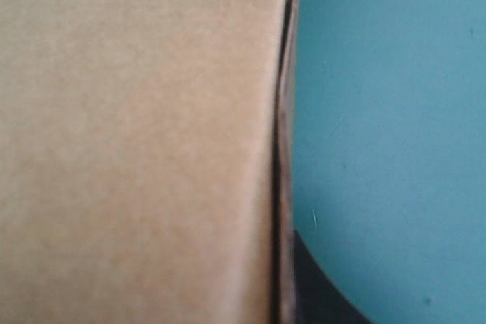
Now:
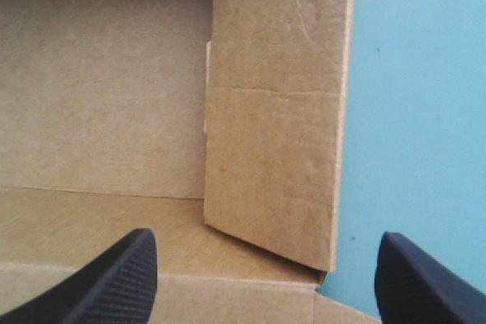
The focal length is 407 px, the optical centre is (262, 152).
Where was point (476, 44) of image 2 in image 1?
out of view
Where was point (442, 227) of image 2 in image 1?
out of view
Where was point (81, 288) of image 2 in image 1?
on the gripper
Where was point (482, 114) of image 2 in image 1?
out of view
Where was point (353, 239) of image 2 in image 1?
[428, 305]
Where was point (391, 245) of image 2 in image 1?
on the gripper
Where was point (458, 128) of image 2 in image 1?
out of view
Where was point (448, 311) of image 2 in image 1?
on the gripper
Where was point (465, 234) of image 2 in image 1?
out of view
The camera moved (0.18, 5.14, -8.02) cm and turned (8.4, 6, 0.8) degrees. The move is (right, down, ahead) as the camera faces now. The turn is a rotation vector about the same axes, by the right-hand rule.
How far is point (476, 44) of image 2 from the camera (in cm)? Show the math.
Match in image 1: out of view, so can't triangulate
Depth ≈ 35.9 cm
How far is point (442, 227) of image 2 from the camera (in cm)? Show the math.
Match in image 1: out of view, so can't triangulate
Depth ≈ 29.4 cm
